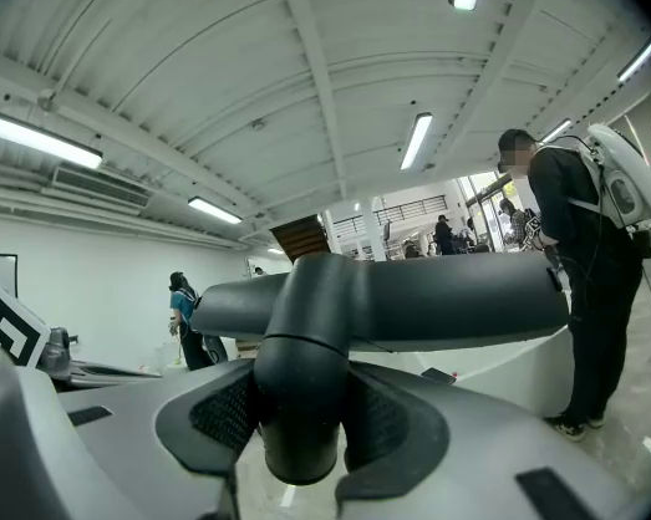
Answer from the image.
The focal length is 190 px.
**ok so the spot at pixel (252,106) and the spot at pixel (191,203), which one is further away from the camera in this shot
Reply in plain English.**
Between the spot at pixel (252,106) and the spot at pixel (191,203), the one lying at greater depth is the spot at pixel (191,203).

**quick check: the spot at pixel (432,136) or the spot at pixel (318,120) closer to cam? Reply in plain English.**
Depth-wise, of the spot at pixel (432,136) and the spot at pixel (318,120), the nearer is the spot at pixel (318,120).

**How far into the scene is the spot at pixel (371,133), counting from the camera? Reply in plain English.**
In this image, the depth of the spot at pixel (371,133) is roughly 2.30 meters.

